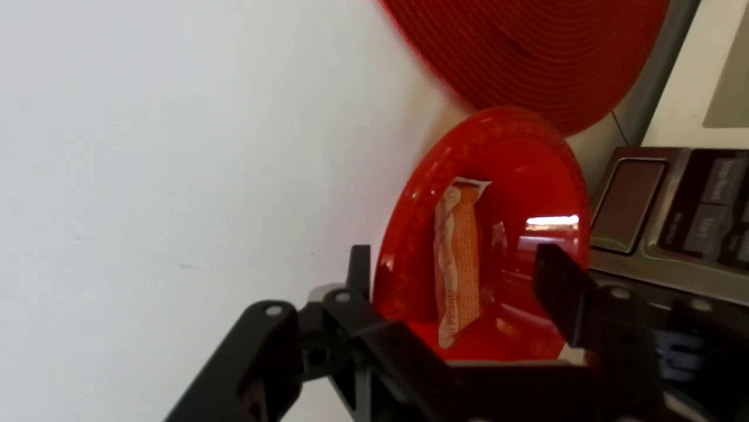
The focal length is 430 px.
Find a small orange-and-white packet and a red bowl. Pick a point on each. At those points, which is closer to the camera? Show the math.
Small orange-and-white packet: pixel (456, 227), depth ≈ 20.8 cm
Red bowl: pixel (503, 148), depth ≈ 18.6 cm
Depths: 18.6 < 20.8
Answer: red bowl
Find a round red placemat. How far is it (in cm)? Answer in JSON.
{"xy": [547, 56], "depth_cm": 25.5}
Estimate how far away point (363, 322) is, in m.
0.106
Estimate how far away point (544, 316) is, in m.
0.225
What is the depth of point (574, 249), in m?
0.222
